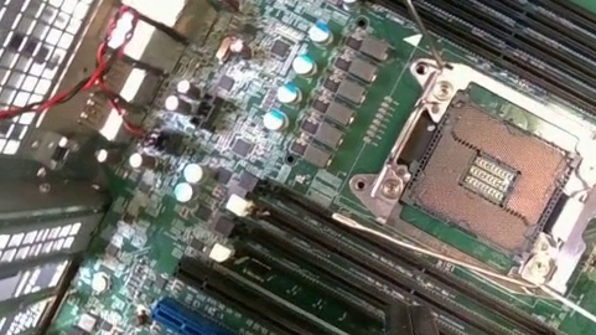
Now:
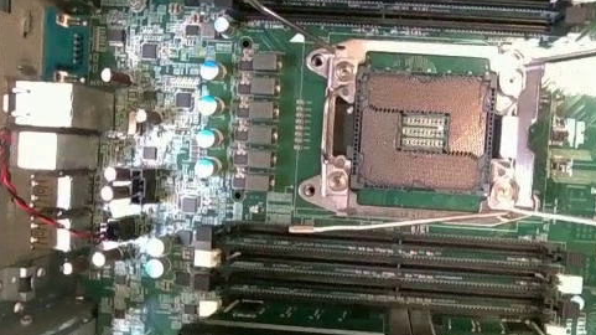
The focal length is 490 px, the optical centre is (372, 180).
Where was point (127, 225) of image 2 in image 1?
[176, 140]
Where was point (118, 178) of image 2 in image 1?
[188, 93]
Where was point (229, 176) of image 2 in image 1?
[291, 138]
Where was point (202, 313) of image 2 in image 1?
[214, 255]
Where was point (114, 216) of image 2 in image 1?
[166, 126]
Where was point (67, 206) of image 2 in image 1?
[129, 98]
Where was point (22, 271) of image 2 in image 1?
[63, 140]
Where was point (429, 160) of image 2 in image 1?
[483, 207]
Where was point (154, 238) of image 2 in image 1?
[195, 164]
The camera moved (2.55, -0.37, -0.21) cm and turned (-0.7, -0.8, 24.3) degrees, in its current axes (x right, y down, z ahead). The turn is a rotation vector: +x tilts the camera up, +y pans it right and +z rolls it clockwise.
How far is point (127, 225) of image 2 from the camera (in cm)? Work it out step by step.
Same point in image 1: (176, 140)
Lens distortion: small
With the camera's turn undone = (176, 140) rotated by (0.7, 0.8, -24.3) degrees = (183, 217)
Shift in x = 183 - 127 = 56 px
Pixels from centre = 183 - 372 = -189 px
Depth = (focal length * move right - pixels from centre * move ahead) / shift = (490 * 2.55 - (-189) * (-0.21)) / 56 = (1249.5 - 39.69) / 56 = 1209.81 / 56 = 21.6 cm
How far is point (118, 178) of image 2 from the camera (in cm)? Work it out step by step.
Same point in image 1: (188, 93)
Lens distortion: small
With the camera's turn undone = (188, 93) rotated by (0.7, 0.8, -24.3) degrees = (175, 169)
Shift in x = 175 - 118 = 57 px
Pixels from centre = 175 - 372 = -197 px
Depth = (focal length * move right - pixels from centre * move ahead) / shift = (490 * 2.55 - (-197) * (-0.21)) / 57 = (1249.5 - 41.37) / 57 = 1208.13 / 57 = 21.2 cm
